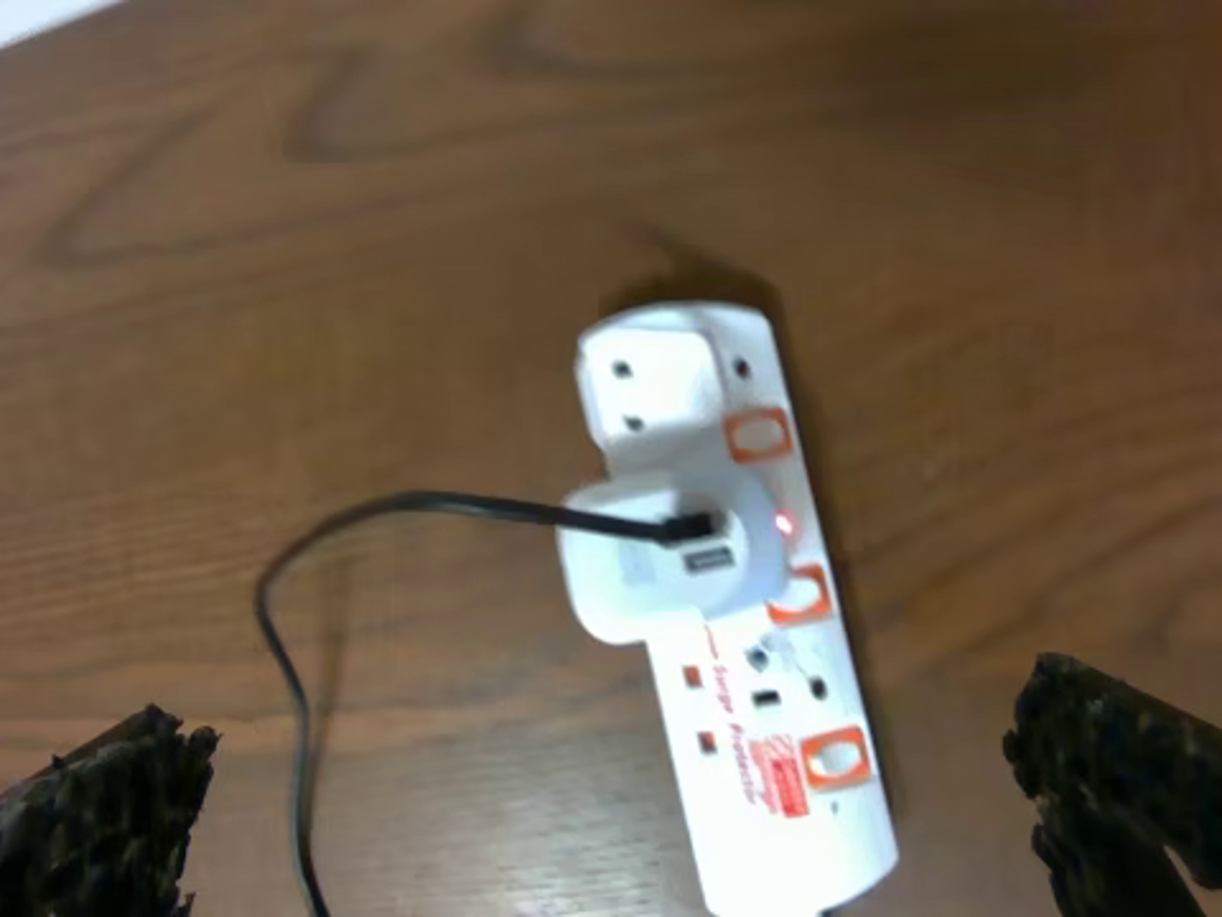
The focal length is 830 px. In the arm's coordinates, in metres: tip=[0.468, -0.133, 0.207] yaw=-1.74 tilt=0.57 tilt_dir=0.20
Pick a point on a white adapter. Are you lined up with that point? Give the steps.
White adapter: at (726, 607)
Going straight down, the gripper lands at: (689, 622)
Gap right in the image: about 0.010 m
Gap up in the image: about 0.005 m
Image right, in the arm's axes = (cos(yaw), sin(yaw)) = (cos(-1.74), sin(-1.74)) = (-0.168, -0.986)
Image up, in the arm's axes = (-sin(yaw), cos(yaw)) = (0.986, -0.168)
Move = gap right * image right + gap up * image up = 0.010 * (-0.168, -0.986) + 0.005 * (0.986, -0.168) = (0.003, -0.011) m
Target = tip + move = (0.468, -0.133) + (0.003, -0.011) = (0.471, -0.144) m
Length of the move = sqrt(0.003^2 + (-0.011)^2) = 0.011 m
Lined up (within 0.02 m)? 0.011 < 0.02, so yes
